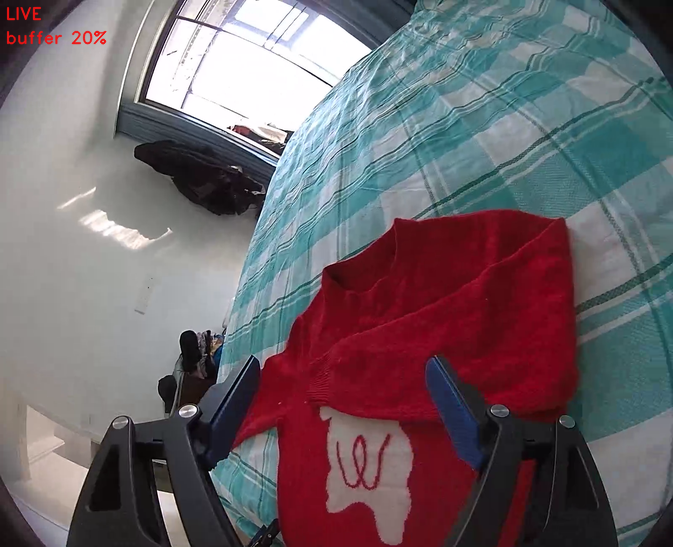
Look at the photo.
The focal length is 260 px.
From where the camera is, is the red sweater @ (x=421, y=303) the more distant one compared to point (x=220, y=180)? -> nope
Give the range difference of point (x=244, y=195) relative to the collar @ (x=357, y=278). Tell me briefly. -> About 192.7 cm.
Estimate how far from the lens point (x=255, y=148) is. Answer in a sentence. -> Its depth is about 244.2 cm.
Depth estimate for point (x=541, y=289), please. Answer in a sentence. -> I'd estimate 15.5 cm.
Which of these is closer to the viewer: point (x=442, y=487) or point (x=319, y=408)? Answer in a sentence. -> That would be point (x=442, y=487).
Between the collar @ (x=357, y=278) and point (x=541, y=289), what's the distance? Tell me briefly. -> About 22.7 cm.
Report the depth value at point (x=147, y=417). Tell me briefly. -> 132.5 cm or so.
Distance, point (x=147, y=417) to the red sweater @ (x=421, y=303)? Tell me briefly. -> Looks like 205.3 cm.
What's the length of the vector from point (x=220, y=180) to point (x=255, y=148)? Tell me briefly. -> ~69.6 cm
